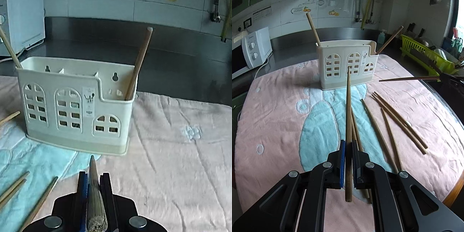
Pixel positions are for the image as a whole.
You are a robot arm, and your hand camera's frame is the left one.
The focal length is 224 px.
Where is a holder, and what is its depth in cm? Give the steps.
Location: (55, 112)
Edge pixels: (69, 148), (78, 60)
Span in the image = √((78 - 69)² + (148 - 60)²) = 88 px
Physical span ≈ 15.5 cm
Depth = focal length × physical span / span in the image = 224 × 15.5 / 88 = 39.5 cm
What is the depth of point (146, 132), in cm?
44.0
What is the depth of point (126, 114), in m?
0.342
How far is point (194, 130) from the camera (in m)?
0.446
